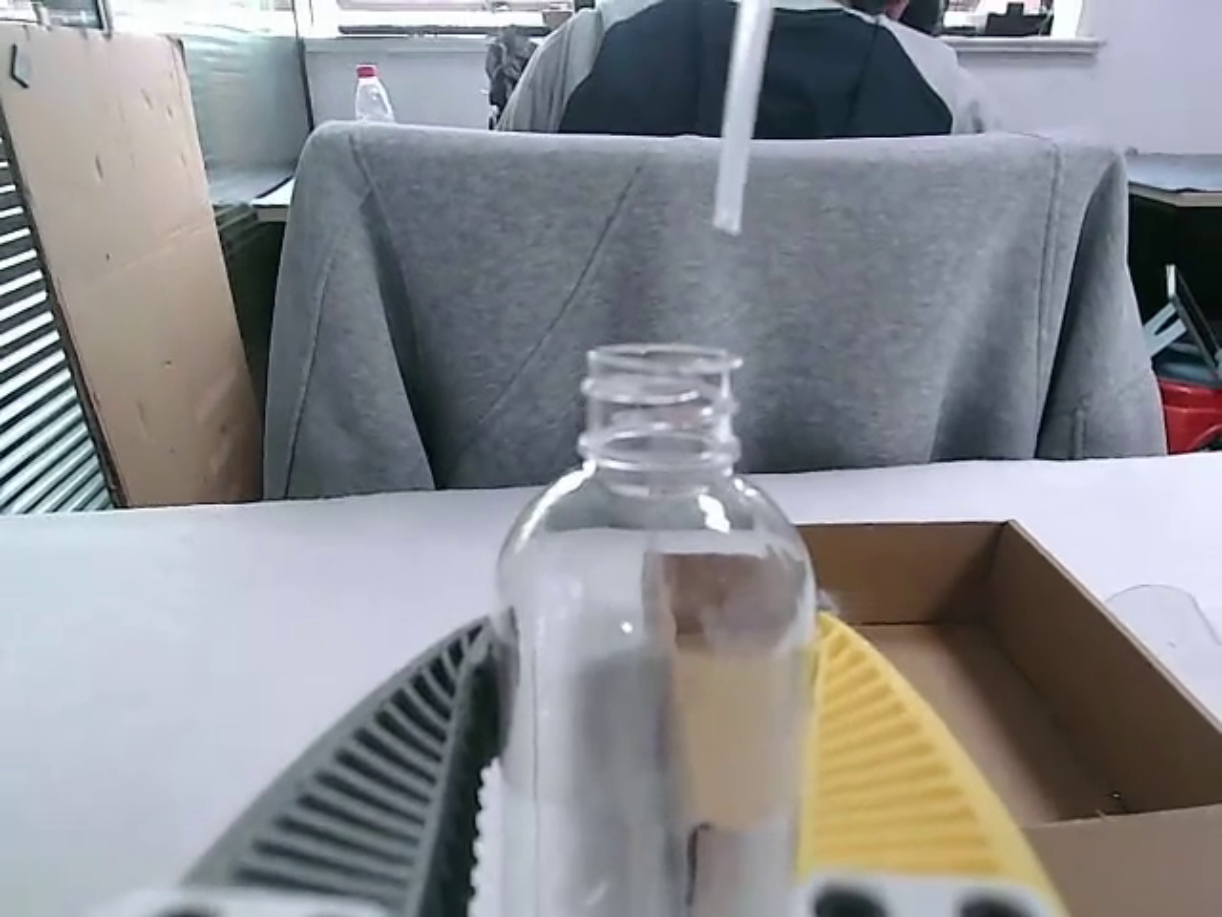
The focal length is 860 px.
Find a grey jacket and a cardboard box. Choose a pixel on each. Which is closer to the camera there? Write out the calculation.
Grey jacket: at (669, 308), depth ≈ 49.3 cm
Cardboard box: at (1041, 619), depth ≈ 33.4 cm
Depths: 33.4 < 49.3
Answer: cardboard box
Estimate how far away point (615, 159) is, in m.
0.459
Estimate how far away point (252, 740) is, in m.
0.310
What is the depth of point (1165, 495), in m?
0.472
